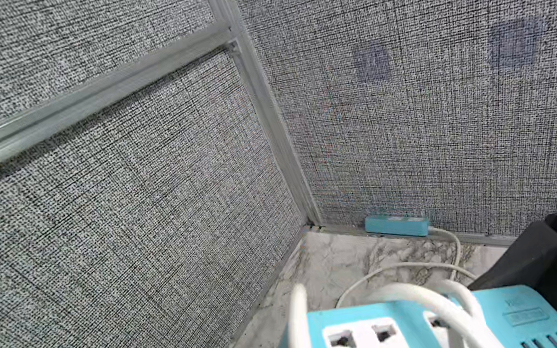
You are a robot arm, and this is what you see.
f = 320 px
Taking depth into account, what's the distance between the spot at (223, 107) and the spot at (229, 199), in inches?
roughly 7.0 inches
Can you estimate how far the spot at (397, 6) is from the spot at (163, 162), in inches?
Looks like 18.2 inches.
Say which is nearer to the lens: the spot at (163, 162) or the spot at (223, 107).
The spot at (163, 162) is closer to the camera.
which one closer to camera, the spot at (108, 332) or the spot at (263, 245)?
Pretty sure it's the spot at (108, 332).
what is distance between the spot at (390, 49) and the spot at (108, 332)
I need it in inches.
Roughly 24.7 inches in a straight line.
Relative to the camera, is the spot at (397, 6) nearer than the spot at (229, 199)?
Yes.
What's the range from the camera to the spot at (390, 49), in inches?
22.0 inches.
